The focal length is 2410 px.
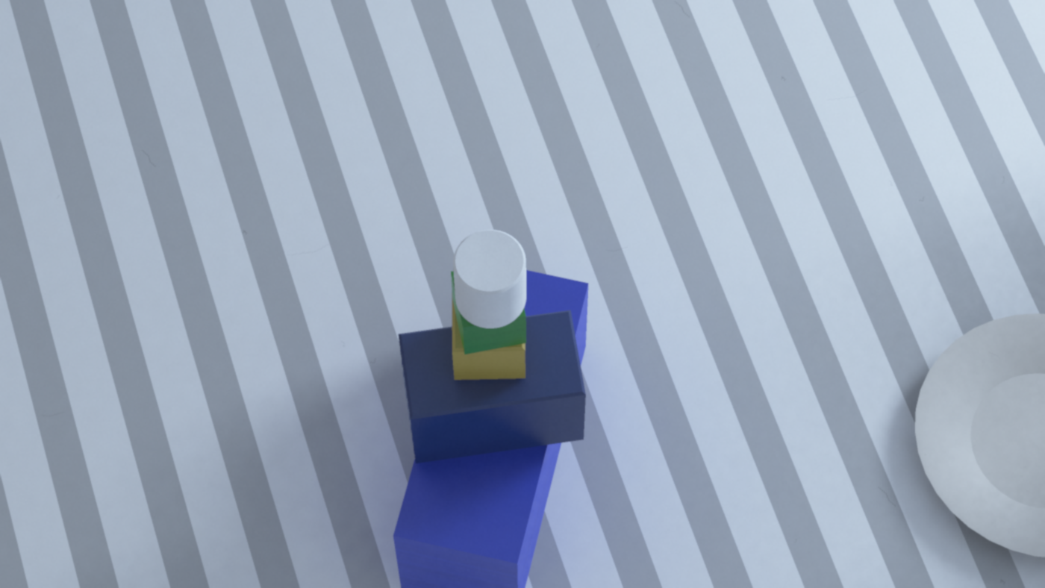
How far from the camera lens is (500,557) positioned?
1.189 m

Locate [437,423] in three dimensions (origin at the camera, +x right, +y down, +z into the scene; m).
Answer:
(-0.042, 0.063, 1.169)

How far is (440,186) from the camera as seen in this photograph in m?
1.371

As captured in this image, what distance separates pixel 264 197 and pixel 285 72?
0.083 meters

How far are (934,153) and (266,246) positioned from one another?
1.263ft

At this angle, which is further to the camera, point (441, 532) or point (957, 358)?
point (957, 358)

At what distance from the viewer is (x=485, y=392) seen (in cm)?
116.4

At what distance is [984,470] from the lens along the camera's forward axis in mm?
1288

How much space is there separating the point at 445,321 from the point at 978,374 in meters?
0.293

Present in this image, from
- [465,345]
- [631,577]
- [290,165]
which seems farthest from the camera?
[290,165]

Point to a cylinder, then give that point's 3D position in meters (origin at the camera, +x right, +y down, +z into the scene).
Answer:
(490, 278), at (-0.015, -0.007, 1.078)

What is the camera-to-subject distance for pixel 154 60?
140.9cm

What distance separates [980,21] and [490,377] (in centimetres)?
43.2

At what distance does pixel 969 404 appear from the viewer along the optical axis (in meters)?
1.303

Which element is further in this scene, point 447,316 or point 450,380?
point 447,316

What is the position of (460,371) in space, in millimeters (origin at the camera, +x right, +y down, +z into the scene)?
(-30, 38, 1157)

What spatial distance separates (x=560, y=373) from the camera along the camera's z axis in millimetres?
1168

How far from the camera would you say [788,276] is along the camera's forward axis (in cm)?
134.5
